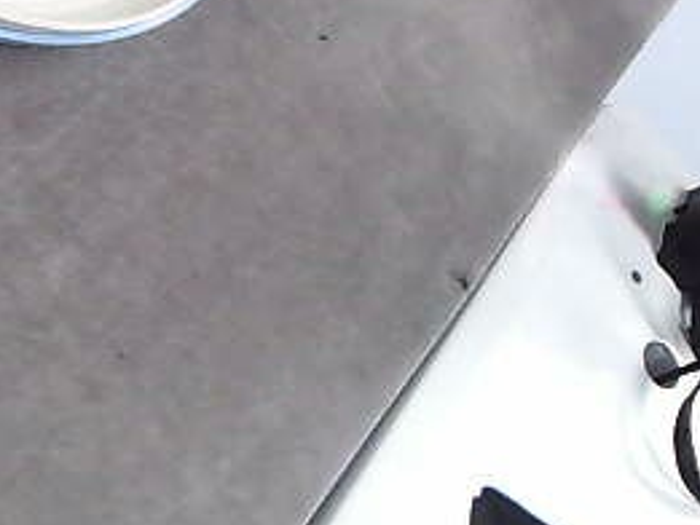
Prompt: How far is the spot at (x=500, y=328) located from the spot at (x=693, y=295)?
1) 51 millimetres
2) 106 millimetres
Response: 2

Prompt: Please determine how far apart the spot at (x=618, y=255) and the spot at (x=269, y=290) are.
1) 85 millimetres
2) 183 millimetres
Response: 2

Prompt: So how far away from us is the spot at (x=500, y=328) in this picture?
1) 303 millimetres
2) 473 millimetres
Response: 2

